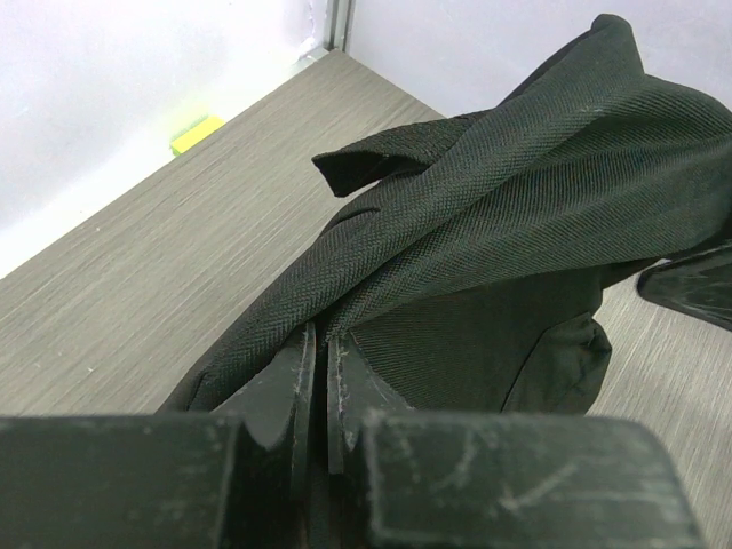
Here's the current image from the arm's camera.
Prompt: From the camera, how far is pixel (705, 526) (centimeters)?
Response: 47.8 cm

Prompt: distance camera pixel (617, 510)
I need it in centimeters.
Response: 3.1 cm

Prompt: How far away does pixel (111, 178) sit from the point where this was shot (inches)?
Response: 21.9 in

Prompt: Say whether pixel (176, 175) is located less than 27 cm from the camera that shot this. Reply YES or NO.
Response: NO

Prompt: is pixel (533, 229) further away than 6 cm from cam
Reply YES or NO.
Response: YES

